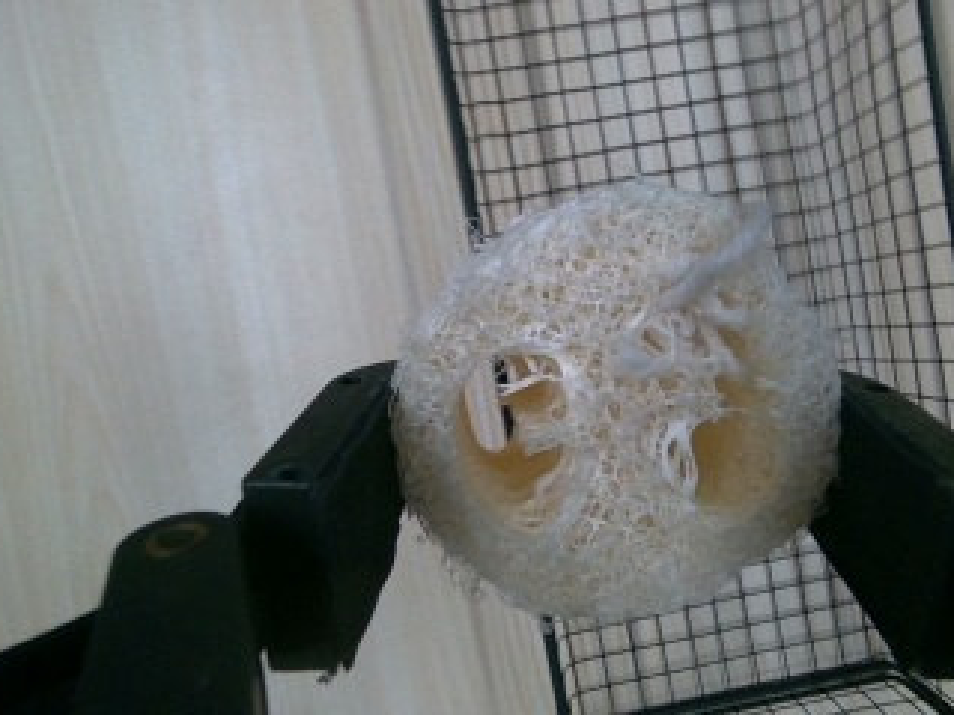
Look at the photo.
Operator: Edge to edge, how wide is the loofah sponge? I need it in cm. No need to be exact. Leave out the unit.
Robot: 6
